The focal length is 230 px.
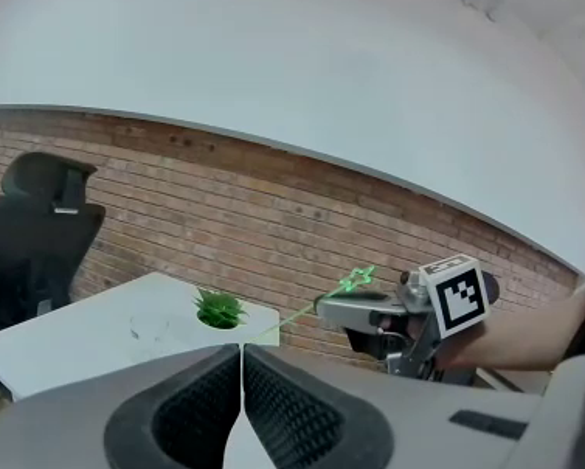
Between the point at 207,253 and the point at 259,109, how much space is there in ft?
2.164

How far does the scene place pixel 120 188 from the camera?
913 millimetres

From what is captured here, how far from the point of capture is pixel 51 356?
282 mm

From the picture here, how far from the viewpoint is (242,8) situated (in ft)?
2.677

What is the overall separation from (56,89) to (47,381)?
1.377m

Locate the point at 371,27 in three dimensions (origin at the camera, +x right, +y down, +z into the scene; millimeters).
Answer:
(429, -966, 904)

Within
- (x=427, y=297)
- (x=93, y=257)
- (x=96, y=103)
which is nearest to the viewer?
(x=427, y=297)

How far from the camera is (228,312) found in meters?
0.546

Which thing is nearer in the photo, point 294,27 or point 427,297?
point 427,297

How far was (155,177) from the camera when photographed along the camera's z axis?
3.077 feet

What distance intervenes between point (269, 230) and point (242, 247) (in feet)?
0.458

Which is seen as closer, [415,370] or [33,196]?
[415,370]

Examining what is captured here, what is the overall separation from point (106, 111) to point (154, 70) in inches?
11.88

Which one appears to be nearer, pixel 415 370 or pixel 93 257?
pixel 415 370

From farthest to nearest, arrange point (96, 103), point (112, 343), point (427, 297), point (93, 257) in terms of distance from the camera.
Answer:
point (93, 257) > point (96, 103) > point (112, 343) > point (427, 297)

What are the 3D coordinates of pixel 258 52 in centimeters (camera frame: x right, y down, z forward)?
(-11.0, -78.2, 84.2)

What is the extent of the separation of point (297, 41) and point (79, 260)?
4.393ft

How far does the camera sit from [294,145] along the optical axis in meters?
0.889

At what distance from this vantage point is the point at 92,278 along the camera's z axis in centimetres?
91.5

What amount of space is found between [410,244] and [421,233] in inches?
3.16

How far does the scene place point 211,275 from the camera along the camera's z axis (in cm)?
100.4

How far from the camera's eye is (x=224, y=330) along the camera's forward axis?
0.517m

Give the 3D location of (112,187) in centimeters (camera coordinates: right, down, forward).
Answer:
(-86.3, -23.3, 90.6)
